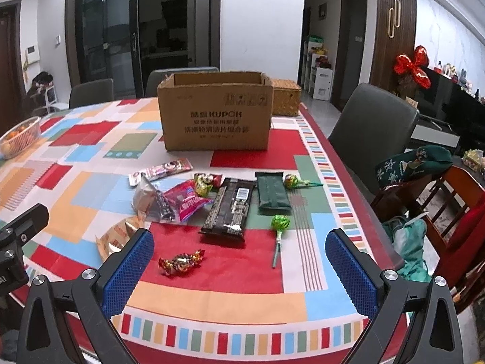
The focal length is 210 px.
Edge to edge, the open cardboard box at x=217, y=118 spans 23 centimeters.
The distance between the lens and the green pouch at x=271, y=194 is 33 centimeters.
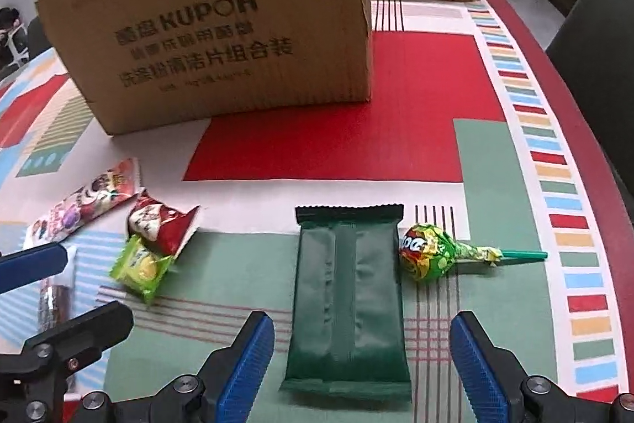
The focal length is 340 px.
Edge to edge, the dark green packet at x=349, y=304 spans 5 centimeters.
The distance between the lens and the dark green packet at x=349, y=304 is 14 centimeters.
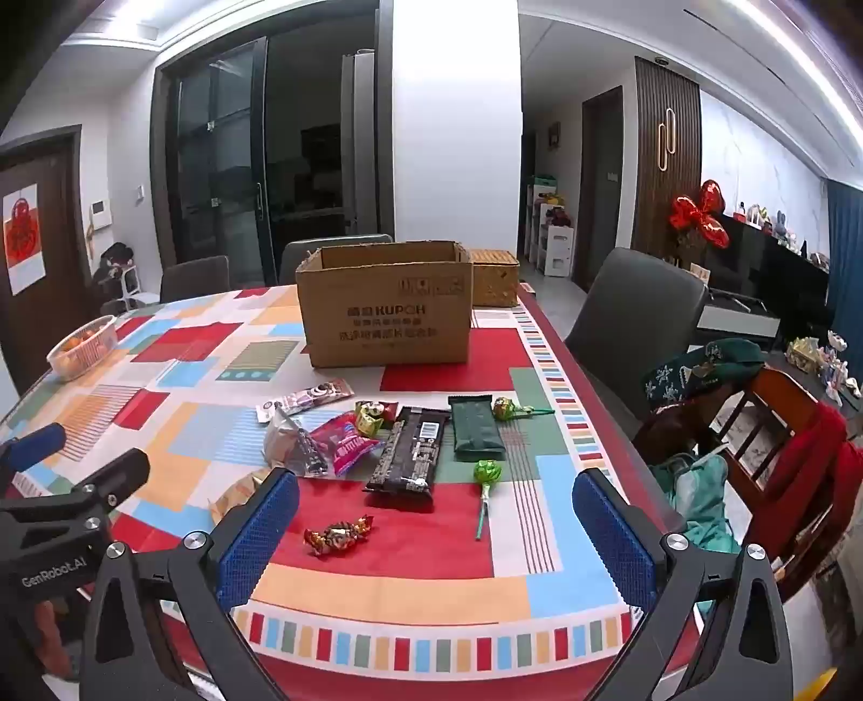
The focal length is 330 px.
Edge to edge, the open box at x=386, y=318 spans 23 centimeters.
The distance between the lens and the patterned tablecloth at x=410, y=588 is 20 centimeters.
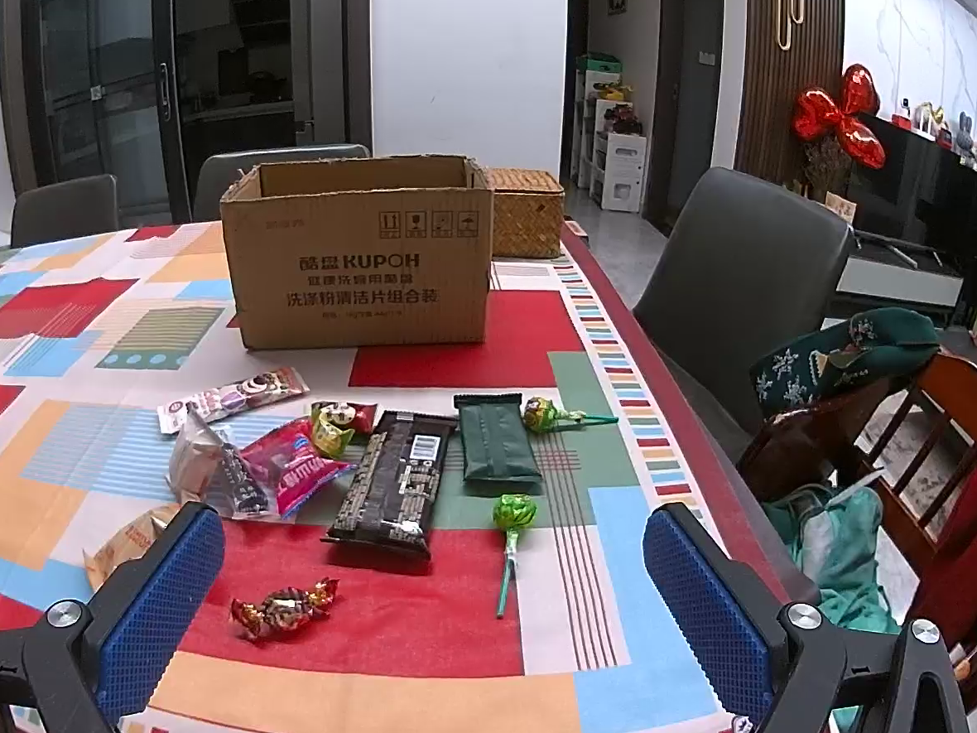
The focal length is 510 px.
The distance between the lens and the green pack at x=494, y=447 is 34 centimeters.
